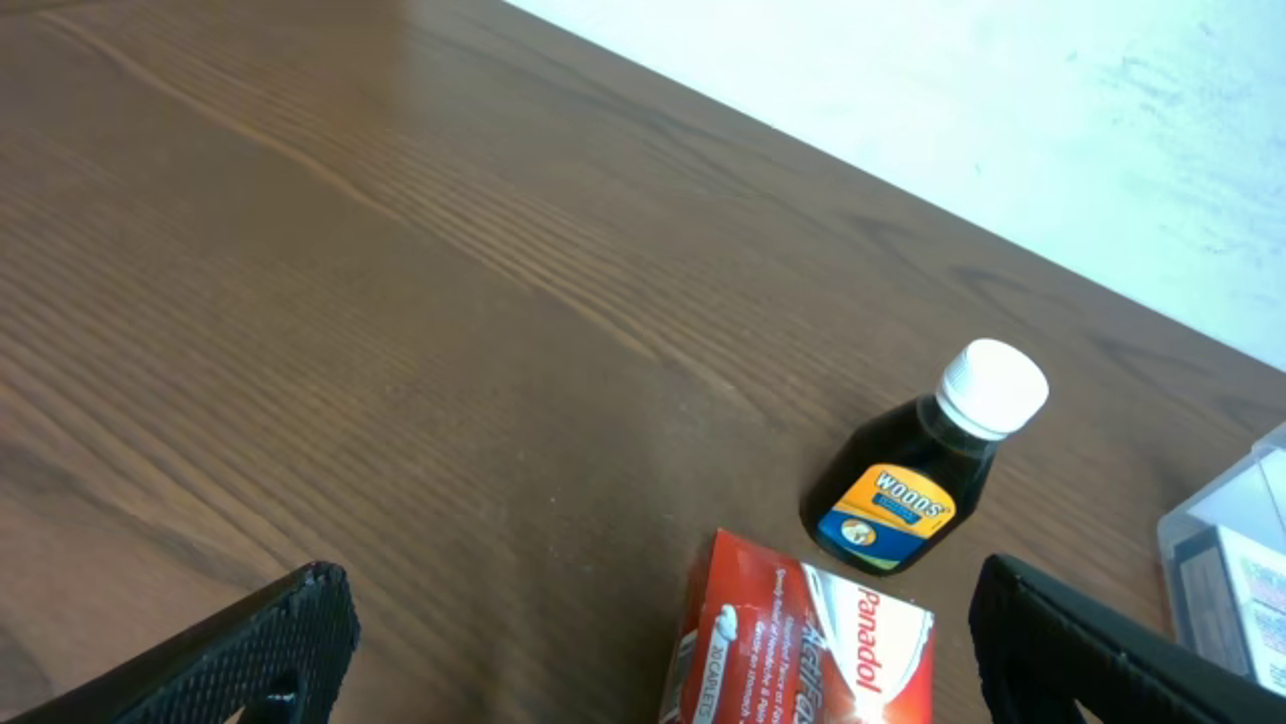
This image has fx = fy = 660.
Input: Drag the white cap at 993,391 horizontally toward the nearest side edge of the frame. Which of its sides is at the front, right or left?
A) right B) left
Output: A
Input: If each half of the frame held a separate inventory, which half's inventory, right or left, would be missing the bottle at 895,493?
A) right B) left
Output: B
